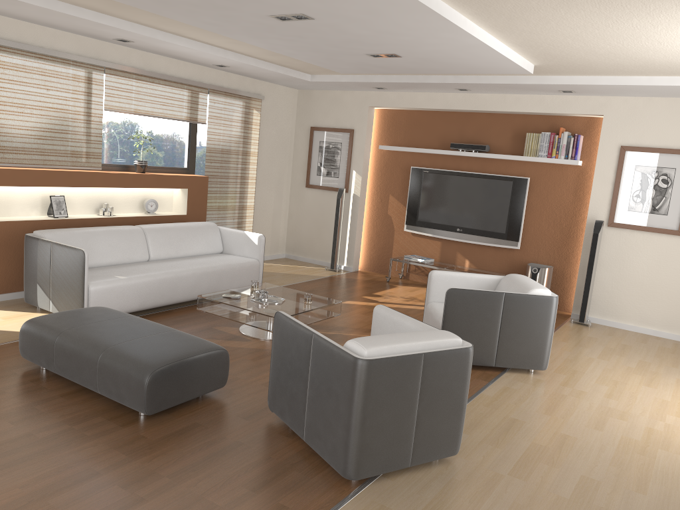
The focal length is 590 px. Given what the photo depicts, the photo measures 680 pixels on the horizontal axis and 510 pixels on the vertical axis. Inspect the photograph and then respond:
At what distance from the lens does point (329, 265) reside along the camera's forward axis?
860 centimetres

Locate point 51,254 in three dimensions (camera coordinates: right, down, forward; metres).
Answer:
(-2.42, -0.01, 4.94)

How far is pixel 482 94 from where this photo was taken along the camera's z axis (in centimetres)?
718

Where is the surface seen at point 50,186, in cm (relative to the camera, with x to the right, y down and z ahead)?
(-276, -66, 561)

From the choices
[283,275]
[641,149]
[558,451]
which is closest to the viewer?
[558,451]

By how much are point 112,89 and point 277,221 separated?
10.7 ft

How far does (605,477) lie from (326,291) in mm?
4223

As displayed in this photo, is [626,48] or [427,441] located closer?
[427,441]

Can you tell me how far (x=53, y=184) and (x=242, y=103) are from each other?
9.35 feet

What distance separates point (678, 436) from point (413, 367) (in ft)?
7.04

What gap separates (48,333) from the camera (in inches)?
147

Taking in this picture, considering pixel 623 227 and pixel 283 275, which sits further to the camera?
pixel 283 275

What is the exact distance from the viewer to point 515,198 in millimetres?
7223

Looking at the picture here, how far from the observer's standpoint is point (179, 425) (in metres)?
3.32

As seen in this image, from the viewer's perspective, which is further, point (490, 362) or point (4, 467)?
point (490, 362)

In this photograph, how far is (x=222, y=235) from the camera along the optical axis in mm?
6827

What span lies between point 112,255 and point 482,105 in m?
4.60

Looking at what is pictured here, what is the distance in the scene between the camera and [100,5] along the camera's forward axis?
4717 mm

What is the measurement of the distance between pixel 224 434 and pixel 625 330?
4975 mm

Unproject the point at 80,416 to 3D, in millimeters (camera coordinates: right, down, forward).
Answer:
(-1464, 909, 3324)

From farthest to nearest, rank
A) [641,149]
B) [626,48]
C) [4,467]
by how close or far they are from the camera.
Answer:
[641,149]
[626,48]
[4,467]

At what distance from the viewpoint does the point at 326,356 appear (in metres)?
2.95

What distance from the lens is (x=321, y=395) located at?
9.83 feet
